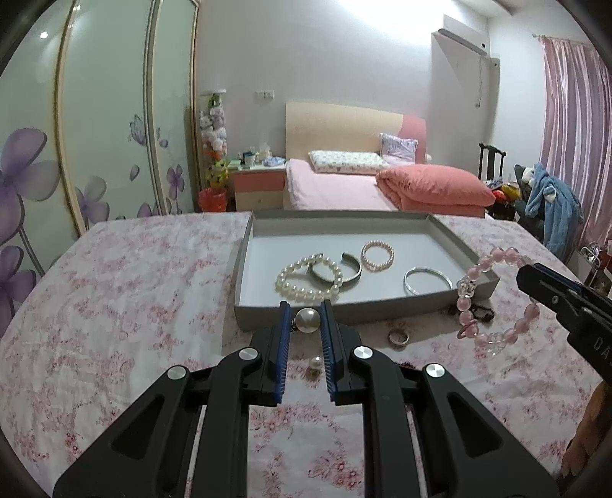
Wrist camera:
- Tell me if the floral tablecloth at pixel 126,290 is nearer to the camera than 20 inches. True or false?
- True
- The surface at 389,335 vs the surface at 397,201, which is nearer the lens?
- The surface at 389,335
- does the surface at 253,166 sit closer to the lens than the surface at 205,321 does
True or false?
- False
- Could you estimate how far the surface at 253,373 is from the camera?
- 3 inches
- What's the depth of the surface at 479,326 in this frame?
- 8 inches
- In this picture, how far from the camera is the surface at 270,438?
- 5 inches
- how far the floral tablecloth at pixel 126,290 from the surface at 205,321
- 5 inches
